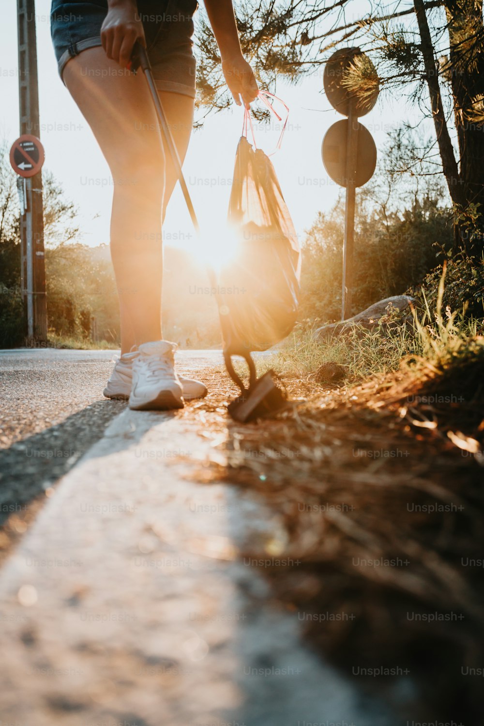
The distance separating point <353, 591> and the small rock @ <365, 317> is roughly 186 cm.
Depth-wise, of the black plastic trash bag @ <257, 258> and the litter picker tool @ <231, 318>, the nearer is the litter picker tool.
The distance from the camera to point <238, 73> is 144 cm.
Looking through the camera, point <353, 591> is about 51 cm away.
